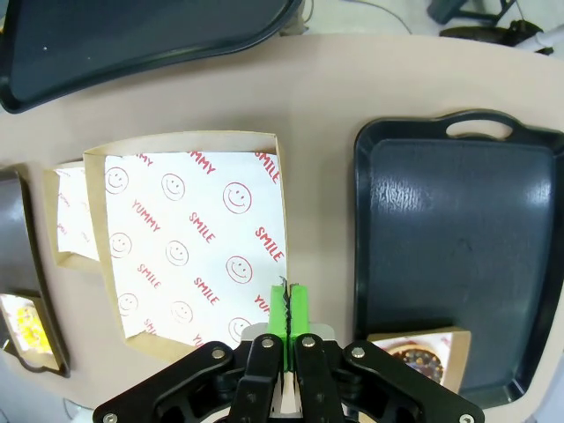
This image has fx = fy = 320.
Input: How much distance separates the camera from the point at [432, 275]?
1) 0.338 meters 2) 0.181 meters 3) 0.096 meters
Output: 1) 0.338 meters
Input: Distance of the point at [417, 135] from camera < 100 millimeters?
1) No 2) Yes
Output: 1) No
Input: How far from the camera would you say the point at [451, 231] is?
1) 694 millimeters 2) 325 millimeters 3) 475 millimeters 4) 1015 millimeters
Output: 2) 325 millimeters
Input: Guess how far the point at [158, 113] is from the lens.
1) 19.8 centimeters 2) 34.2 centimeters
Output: 2) 34.2 centimeters
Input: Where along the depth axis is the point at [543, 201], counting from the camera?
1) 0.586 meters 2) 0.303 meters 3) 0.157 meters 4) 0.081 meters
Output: 2) 0.303 meters
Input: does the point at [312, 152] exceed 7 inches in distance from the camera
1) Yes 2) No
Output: 1) Yes
